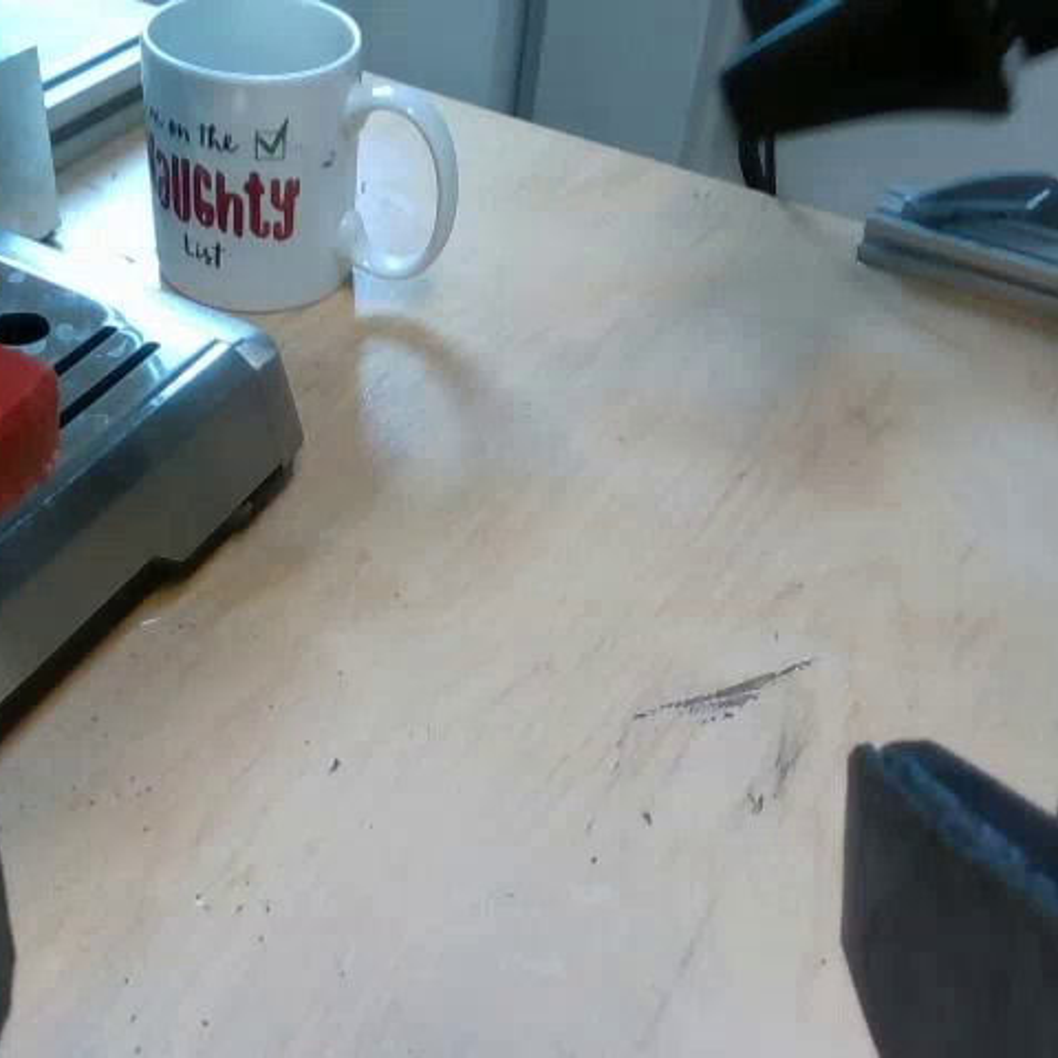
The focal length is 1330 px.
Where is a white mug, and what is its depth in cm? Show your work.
Location: (256, 93)
Endpoints: (151, 160), (450, 140)
Size in pixels = √((450 - 151)² + (160 - 140)²) = 300 px
Actual size ≈ 11.3 cm
Distance = focal length · actual size / size in pixels = 1330 · 11.3 / 300 = 50.1 cm
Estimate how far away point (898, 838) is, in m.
0.107
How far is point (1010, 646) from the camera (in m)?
0.420
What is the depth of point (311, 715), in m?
0.382
